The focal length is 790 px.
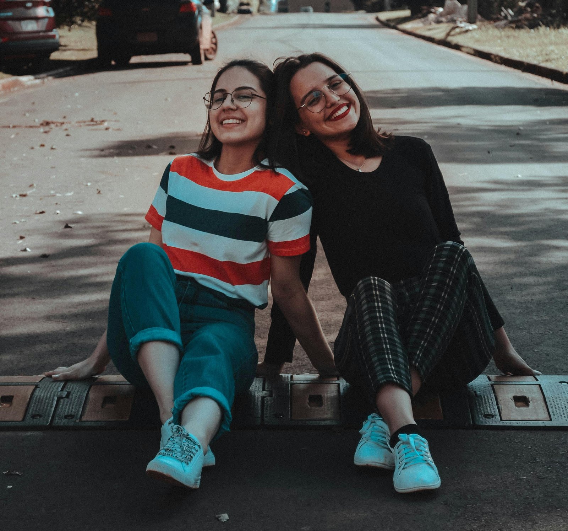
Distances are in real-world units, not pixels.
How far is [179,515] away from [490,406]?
1197 mm

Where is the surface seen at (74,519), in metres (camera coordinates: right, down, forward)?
(-0.59, 0.71, 2.20)

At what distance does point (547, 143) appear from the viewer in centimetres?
823

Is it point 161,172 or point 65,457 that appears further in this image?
point 161,172

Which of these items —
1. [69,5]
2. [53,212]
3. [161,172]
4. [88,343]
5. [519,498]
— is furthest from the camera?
[69,5]

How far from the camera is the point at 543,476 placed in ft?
7.75

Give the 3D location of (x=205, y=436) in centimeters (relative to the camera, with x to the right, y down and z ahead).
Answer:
(-23, 50, 229)

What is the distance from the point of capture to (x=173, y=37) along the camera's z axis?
52.0 ft

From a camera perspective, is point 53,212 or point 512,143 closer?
point 53,212

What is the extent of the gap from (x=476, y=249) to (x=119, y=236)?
236cm

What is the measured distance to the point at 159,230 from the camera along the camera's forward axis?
9.57 ft

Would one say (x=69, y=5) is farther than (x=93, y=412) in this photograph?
Yes

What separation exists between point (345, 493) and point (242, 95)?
1.43 meters

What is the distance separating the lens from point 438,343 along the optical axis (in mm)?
2584

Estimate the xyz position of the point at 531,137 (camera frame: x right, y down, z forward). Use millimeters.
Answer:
(2704, -1400, 8594)

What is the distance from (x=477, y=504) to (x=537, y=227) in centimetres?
345

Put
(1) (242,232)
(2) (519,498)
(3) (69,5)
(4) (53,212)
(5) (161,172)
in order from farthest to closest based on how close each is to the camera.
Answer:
1. (3) (69,5)
2. (5) (161,172)
3. (4) (53,212)
4. (1) (242,232)
5. (2) (519,498)

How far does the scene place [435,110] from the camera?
10.4 metres

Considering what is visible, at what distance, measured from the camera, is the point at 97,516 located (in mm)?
2207

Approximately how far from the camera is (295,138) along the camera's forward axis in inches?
113

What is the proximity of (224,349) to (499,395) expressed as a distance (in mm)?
1032

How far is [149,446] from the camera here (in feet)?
8.55

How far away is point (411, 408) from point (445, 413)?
16 centimetres
